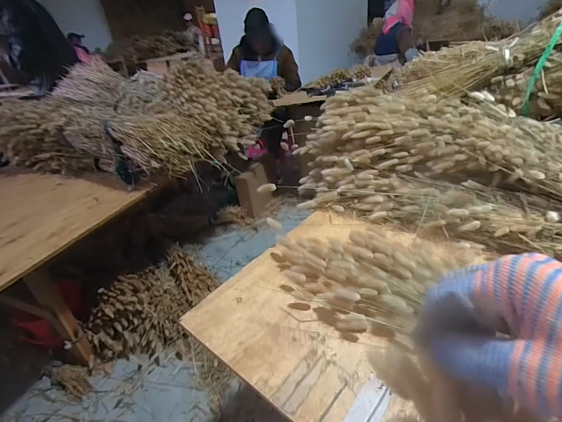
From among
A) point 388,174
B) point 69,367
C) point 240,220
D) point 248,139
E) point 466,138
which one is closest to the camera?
point 466,138

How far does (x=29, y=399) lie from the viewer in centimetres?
110.1

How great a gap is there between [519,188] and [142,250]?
5.010 ft

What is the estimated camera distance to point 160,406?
3.414 feet

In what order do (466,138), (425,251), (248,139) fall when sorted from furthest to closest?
(248,139)
(466,138)
(425,251)

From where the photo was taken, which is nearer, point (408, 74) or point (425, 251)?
point (425, 251)

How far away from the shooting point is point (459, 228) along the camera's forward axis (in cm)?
68.1

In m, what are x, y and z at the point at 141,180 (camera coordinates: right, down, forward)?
(-0.510, -0.112, 1.196)

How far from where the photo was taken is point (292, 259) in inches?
27.03

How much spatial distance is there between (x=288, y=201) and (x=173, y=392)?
1.221 metres

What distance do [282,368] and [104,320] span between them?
0.967m

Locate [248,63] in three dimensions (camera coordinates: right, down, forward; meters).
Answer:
(-0.232, -1.055, 2.342)

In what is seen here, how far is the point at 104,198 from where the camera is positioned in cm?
112.3

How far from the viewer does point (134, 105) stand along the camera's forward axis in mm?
1455

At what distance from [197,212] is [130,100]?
0.773 meters

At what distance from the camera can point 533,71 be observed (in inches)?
32.73

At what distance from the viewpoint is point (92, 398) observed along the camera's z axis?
107.7cm

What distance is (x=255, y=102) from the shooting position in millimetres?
1556

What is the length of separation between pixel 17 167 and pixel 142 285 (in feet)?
2.480

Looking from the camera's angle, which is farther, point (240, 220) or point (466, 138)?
point (240, 220)

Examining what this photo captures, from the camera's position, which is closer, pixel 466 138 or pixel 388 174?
pixel 466 138

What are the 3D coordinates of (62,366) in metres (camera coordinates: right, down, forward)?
(-0.756, 0.536, 1.134)

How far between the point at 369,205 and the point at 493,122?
0.313 metres
